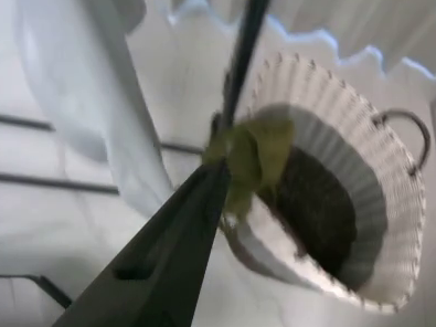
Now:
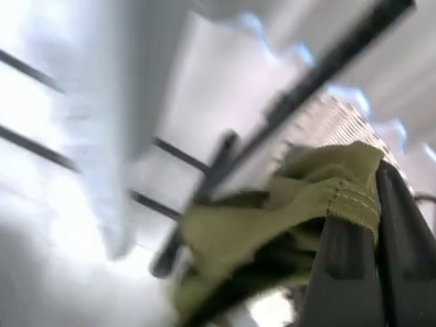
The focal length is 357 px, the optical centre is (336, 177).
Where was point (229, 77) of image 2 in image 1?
[195, 67]
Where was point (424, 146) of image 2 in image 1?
[404, 60]
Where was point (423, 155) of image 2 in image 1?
[405, 68]
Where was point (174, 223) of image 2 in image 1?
hidden
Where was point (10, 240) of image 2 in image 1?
[80, 267]
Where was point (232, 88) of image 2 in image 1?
[202, 76]
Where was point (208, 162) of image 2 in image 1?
[207, 150]
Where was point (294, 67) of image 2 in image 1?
hidden
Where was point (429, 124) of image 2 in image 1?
[399, 37]
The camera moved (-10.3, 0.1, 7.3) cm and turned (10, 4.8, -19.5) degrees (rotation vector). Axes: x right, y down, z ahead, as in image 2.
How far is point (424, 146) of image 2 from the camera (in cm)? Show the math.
Match in image 1: (404, 60)
Lens distortion: small
Corrected for the turn = (404, 60) rotated by (-10, -4.8, 19.5) degrees = (395, 149)
Parallax in x = 395 - 424 = -29 px
Pixels from centre = 395 - 336 = 59 px
Depth = (focal length * move right - pixels from centre * move ahead) / parallax = (357 * (-10.3) - 59 * 7.3) / (-29) = (-3677.1 - 430.7) / (-29) = -4107.8 / (-29) = 141.6 cm
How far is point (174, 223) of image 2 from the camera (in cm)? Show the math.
Match in image 1: hidden, so can't triangulate
Estimated depth ~ 84.5 cm
